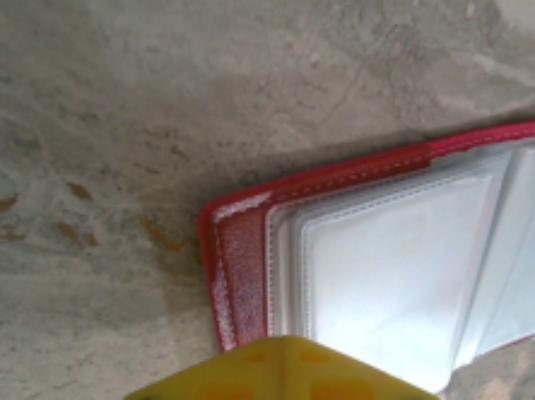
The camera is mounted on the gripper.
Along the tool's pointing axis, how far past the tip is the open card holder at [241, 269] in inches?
0.4 inches

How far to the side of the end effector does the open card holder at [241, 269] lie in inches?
left: 0.4 inches

